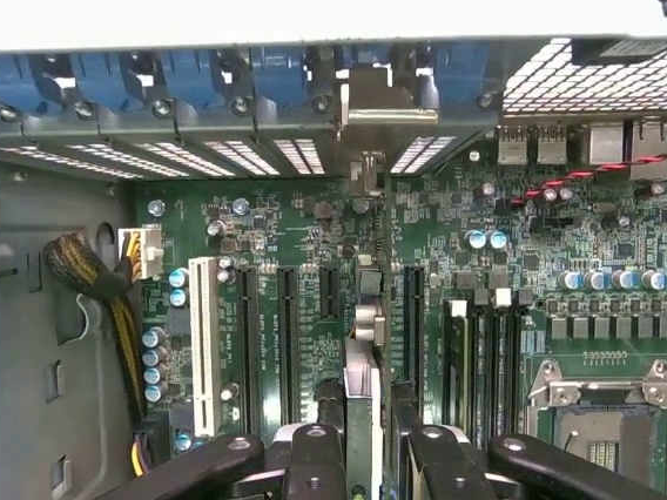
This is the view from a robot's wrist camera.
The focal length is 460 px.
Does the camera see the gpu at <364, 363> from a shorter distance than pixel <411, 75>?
No

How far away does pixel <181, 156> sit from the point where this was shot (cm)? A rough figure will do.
That's 16 cm.

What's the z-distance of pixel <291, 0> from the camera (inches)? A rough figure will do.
Pixel <291, 0> sits about 3 in away.

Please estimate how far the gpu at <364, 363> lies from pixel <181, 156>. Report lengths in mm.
I'd say 92 mm.

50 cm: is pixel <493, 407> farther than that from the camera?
No

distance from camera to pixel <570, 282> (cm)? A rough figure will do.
22 cm or so.

